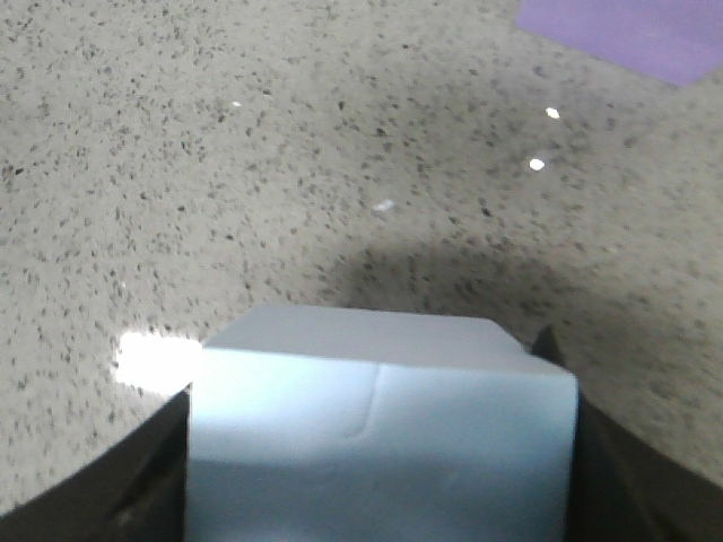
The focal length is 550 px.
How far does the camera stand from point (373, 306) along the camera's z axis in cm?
18.9

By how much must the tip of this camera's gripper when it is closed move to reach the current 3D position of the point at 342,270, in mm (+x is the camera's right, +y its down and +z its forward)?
(-8, -28, 73)

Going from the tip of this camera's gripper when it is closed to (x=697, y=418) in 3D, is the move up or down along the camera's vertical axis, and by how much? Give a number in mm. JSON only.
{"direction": "down", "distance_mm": 20}

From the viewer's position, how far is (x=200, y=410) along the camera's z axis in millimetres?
81

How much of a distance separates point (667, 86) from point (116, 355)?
0.677ft

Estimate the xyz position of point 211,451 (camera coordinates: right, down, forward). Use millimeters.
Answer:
(-21, 28, 82)

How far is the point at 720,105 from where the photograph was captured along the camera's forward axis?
0.610 feet

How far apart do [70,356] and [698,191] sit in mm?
219

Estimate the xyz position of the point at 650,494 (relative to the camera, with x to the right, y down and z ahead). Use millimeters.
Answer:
(36, 29, 69)

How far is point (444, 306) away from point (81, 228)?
0.420ft

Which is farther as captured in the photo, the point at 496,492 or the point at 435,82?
the point at 435,82

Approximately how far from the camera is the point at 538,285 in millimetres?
187

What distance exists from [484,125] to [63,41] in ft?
0.491

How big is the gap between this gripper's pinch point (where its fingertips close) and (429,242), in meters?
0.084

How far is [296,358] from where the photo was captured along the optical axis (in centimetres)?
8.0

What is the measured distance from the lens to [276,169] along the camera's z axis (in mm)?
192

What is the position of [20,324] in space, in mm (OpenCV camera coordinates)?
(-117, 23, 194)

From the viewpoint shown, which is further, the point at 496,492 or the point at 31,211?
the point at 31,211

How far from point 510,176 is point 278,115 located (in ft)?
0.269

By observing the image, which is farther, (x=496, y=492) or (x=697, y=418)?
(x=697, y=418)

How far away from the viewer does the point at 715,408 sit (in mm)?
183

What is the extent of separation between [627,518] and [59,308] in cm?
18.6

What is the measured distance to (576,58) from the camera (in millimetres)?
189

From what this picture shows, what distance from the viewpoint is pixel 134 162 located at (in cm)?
19.4

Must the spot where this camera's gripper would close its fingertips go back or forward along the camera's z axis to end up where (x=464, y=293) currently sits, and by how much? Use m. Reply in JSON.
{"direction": "forward", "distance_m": 0.071}
